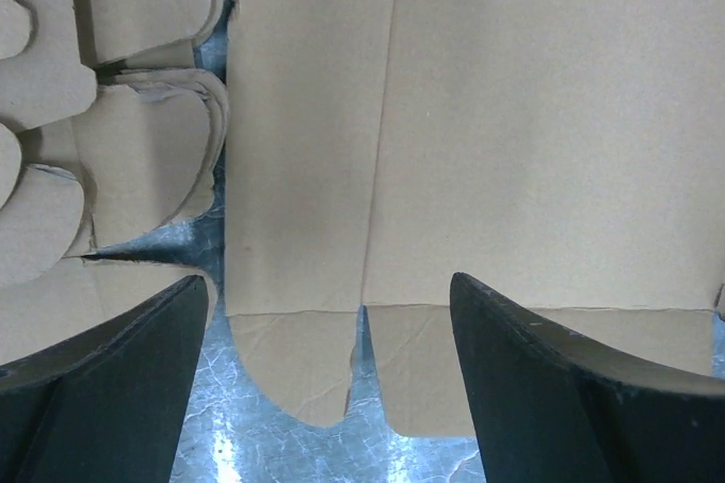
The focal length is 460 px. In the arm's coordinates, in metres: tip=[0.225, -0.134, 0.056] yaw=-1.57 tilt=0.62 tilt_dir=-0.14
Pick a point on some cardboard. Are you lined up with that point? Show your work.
Cardboard: at (31, 89)
Spot straight below the gripper: (315, 242)
Error right in the image ≈ -0.089 m
Error up in the image ≈ 0.062 m
Image right, in the arm's axes = (cos(yaw), sin(yaw)) = (cos(-1.57), sin(-1.57)) = (0.001, -1.000)
Image up, in the arm's axes = (-sin(yaw), cos(yaw)) = (1.000, 0.001)
Move = error right × image right + error up × image up = -0.089 × (0.001, -1.000) + 0.062 × (1.000, 0.001) = (0.062, 0.089) m
Target = tip + move = (0.225, -0.134) + (0.062, 0.089) = (0.287, -0.045) m
Length of the move = √(0.062² + 0.089²) = 0.108 m
Lined up (within 0.02 m)? 0.108 ≥ 0.02, so no
